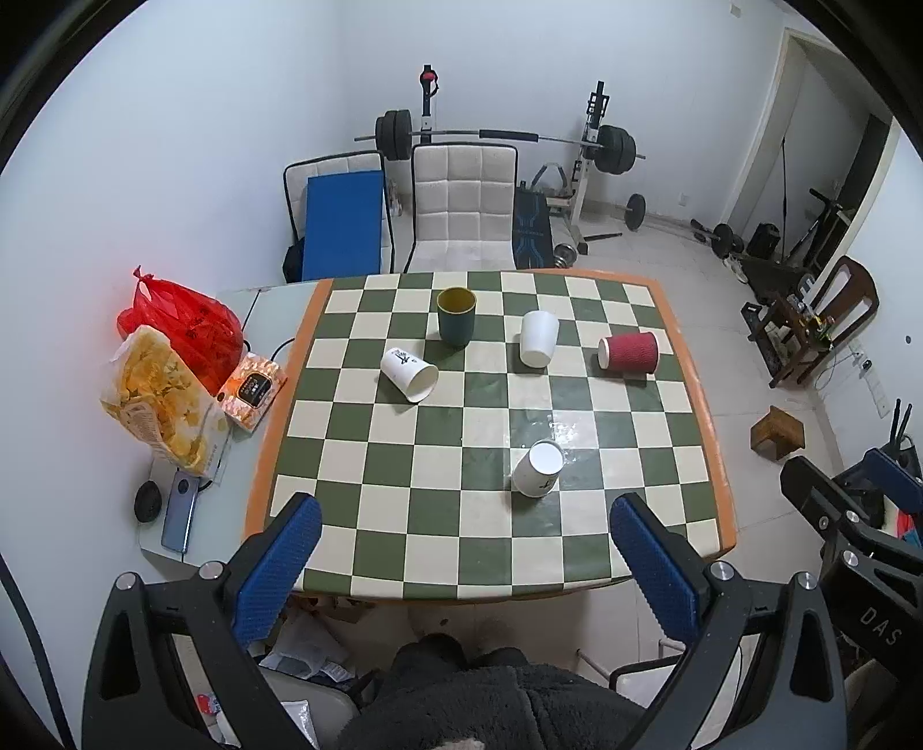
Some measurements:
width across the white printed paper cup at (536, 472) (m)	0.059
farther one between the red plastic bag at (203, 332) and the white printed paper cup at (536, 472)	red plastic bag
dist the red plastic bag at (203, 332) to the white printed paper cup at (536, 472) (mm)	679
